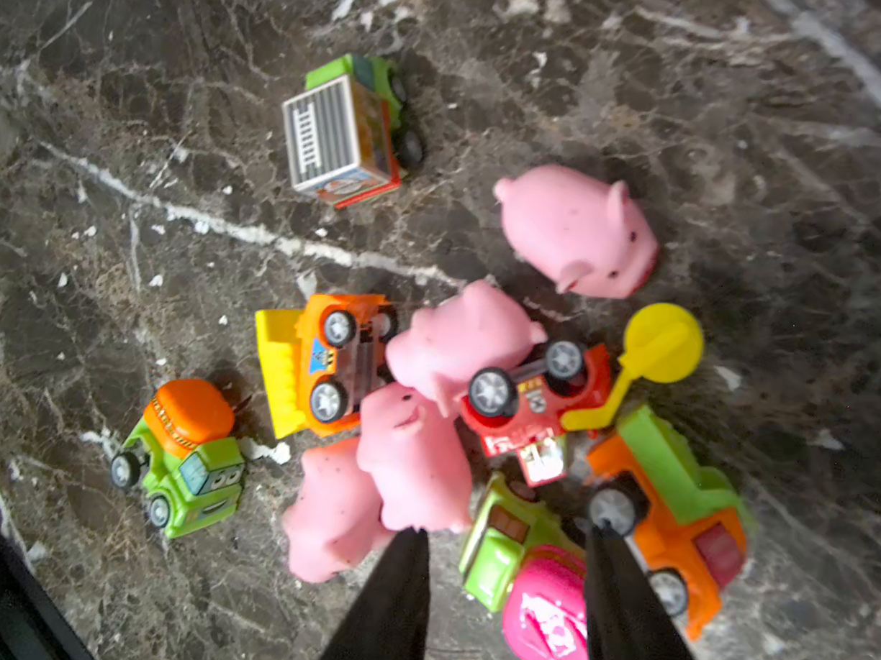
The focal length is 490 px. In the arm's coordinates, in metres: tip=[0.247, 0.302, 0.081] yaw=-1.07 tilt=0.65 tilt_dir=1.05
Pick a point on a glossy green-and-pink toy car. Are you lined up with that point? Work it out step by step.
Glossy green-and-pink toy car: pixel (498, 551)
Going straight down, the gripper lands at: (564, 470)
Error right in the image ≈ -0.016 m
Error up in the image ≈ -0.020 m
Image right, in the arm's axes = (cos(yaw), sin(yaw)) = (cos(-1.07), sin(-1.07)) = (0.480, -0.877)
Image up, in the arm's axes = (-sin(yaw), cos(yaw)) = (0.877, 0.480)
Move = error right * image right + error up * image up = -0.016 * (0.480, -0.877) + (-0.020) * (0.877, 0.480) = (-0.025, 0.004) m
Target = tip + move = (0.247, 0.302) + (-0.025, 0.004) = (0.222, 0.306) m
Length of the move = sqrt((-0.025)^2 + 0.004^2) = 0.025 m
Lined up (within 0.02 m)? 0.025 >= 0.02, so no
